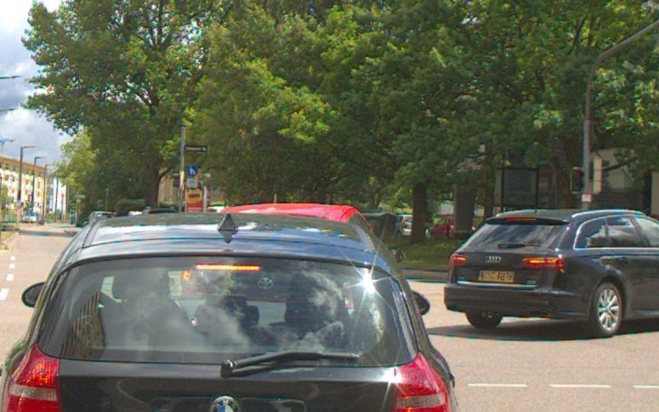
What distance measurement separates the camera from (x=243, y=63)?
53.7 meters

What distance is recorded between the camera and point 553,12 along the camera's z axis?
40.6 metres

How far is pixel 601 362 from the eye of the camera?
13.7 meters

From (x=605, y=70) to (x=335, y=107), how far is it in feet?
40.5

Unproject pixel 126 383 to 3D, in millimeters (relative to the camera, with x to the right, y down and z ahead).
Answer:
(-617, 516, 4147)

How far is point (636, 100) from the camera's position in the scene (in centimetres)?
4294

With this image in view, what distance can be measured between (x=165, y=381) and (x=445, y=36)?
33.7 metres

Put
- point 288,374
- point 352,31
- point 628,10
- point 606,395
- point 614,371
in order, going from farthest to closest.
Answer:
point 352,31 > point 628,10 > point 614,371 > point 606,395 > point 288,374

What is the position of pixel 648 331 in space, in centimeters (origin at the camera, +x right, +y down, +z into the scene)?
(387, 146, 1741)

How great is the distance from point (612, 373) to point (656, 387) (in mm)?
928

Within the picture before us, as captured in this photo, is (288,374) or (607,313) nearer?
(288,374)

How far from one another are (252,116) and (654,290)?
106 feet

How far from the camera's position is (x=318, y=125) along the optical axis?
4401cm

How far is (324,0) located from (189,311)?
47.1m

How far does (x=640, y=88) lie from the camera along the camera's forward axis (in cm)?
3553

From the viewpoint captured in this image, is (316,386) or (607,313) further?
(607,313)

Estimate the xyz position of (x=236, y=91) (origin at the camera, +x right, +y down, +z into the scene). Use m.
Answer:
(-3.71, -4.34, 54.62)

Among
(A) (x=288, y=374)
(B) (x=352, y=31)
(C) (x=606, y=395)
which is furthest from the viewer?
(B) (x=352, y=31)

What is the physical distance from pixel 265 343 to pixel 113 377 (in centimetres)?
51

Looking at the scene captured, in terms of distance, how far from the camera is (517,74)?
4501 cm

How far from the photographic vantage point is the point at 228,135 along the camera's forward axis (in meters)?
51.0

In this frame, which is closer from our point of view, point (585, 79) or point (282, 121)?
point (585, 79)

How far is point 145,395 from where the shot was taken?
418 centimetres
